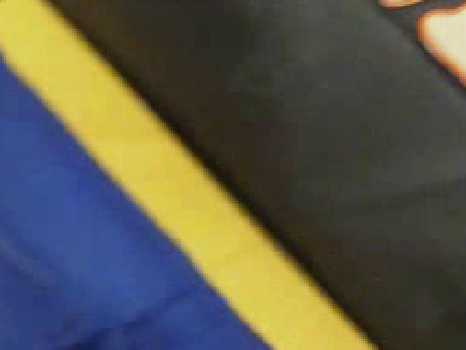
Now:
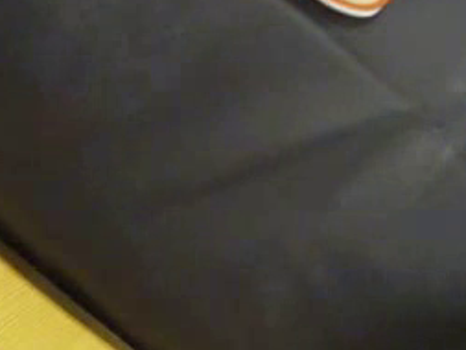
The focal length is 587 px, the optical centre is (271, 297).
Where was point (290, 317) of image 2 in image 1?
[439, 289]
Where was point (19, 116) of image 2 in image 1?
[287, 144]
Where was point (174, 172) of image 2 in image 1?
[380, 189]
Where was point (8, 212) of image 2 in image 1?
[267, 202]
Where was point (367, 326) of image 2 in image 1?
out of view
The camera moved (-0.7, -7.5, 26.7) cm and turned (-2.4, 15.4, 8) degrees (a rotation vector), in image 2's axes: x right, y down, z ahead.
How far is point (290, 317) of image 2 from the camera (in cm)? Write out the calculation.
Match in image 1: (439, 289)
Lens distortion: too large to triangulate
Depth ≈ 46.7 cm
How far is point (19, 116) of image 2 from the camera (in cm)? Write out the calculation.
Match in image 1: (287, 144)
Lens distortion: too large to triangulate
Depth ≈ 38.4 cm
